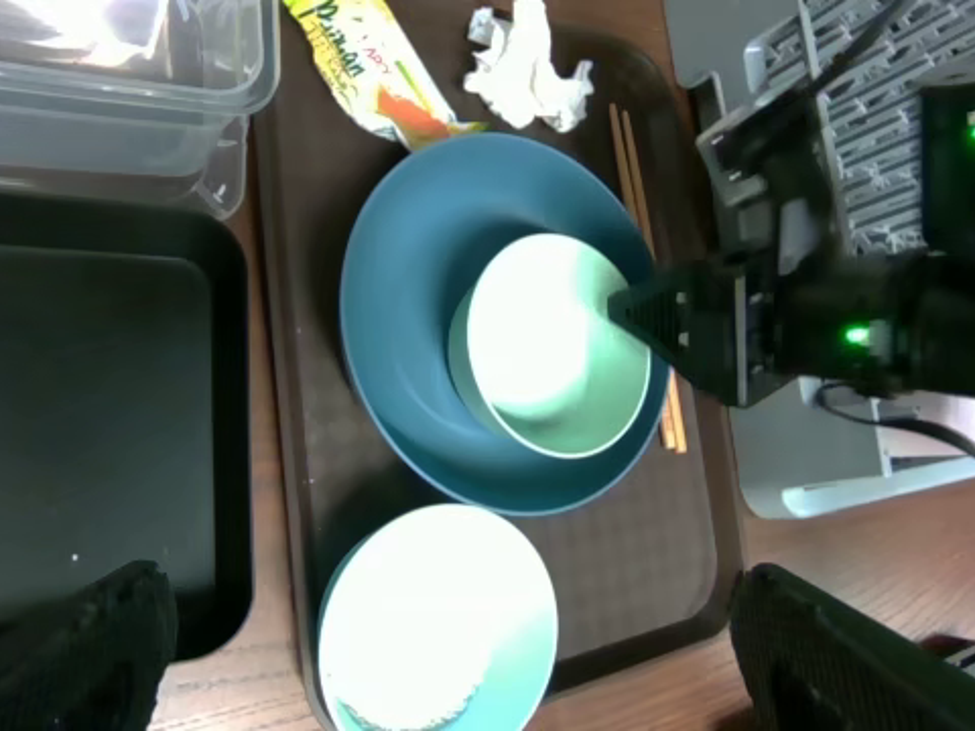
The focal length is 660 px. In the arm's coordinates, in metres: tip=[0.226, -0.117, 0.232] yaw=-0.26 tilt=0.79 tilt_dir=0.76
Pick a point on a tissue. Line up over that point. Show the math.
Tissue: pixel (516, 82)
Going straight down, the gripper lands at: (207, 527)
Error right in the picture ≈ 0.151 m
Error up in the picture ≈ 0.258 m
Picture right, in the arm's axes = (cos(yaw), sin(yaw)) = (cos(-0.26), sin(-0.26)) = (0.966, -0.257)
Picture up, in the arm's axes = (-sin(yaw), cos(yaw)) = (0.257, 0.966)
Move = error right · picture right + error up · picture up = 0.151 · (0.966, -0.257) + 0.258 · (0.257, 0.966) = (0.212, 0.210) m
Goal = tip + move = (0.226, -0.117) + (0.212, 0.210) = (0.438, 0.093) m
Length of the move = √(0.212² + 0.210²) = 0.298 m
Lined up before the move (within 0.02 m)? 0.298 ≥ 0.02, so no
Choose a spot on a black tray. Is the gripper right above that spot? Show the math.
Black tray: pixel (25, 323)
Going straight down, the gripper lands at: (207, 527)
Error right in the picture ≈ -0.082 m
Error up in the picture ≈ 0.086 m
Picture right, in the arm's axes = (cos(yaw), sin(yaw)) = (cos(-0.26), sin(-0.26)) = (0.966, -0.257)
Picture up, in the arm's axes = (-sin(yaw), cos(yaw)) = (0.257, 0.966)
Move = error right · picture right + error up · picture up = -0.082 · (0.966, -0.257) + 0.086 · (0.257, 0.966) = (-0.057, 0.104) m
Goal = tip + move = (0.226, -0.117) + (-0.057, 0.104) = (0.169, -0.013) m
Length of the move = √((-0.057)² + 0.104²) = 0.119 m
Lined up (within 0.02 m)? 0.119 ≥ 0.02, so no
